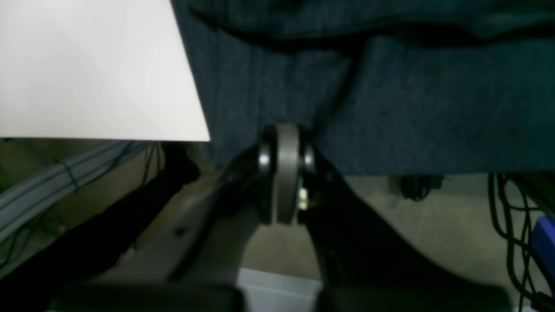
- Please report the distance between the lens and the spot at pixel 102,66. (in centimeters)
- 13 cm
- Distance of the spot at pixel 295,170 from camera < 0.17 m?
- Yes
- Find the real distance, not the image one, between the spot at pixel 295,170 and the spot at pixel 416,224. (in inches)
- 40 in
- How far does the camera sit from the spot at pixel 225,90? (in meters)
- 0.12 m
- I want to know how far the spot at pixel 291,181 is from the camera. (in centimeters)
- 10 cm
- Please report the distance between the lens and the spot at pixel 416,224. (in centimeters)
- 92 cm
